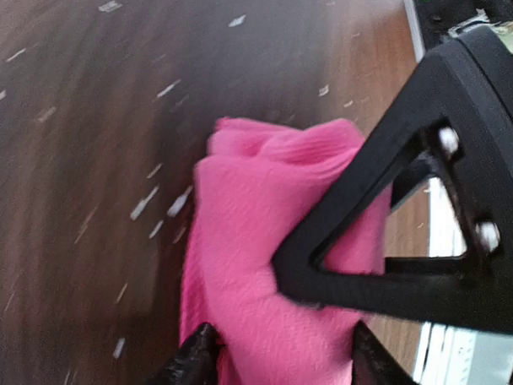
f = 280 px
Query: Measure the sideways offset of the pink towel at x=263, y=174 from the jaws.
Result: left 0.5 cm
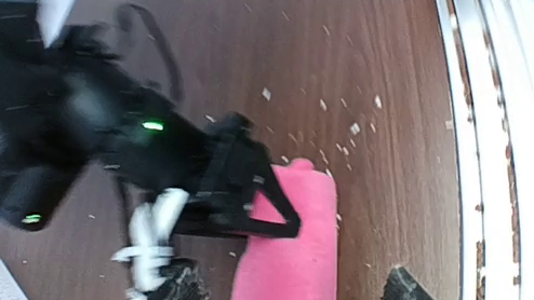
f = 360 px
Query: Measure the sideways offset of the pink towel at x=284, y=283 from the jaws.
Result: left 0.3 cm
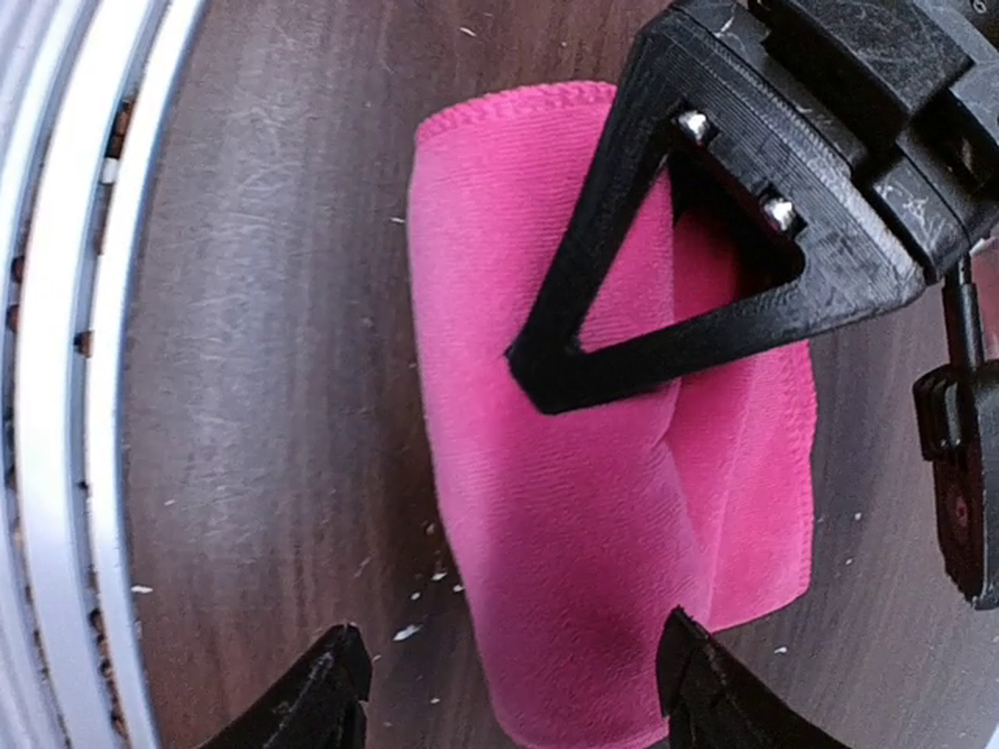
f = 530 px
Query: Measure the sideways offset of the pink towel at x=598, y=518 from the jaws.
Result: right 1.7 cm
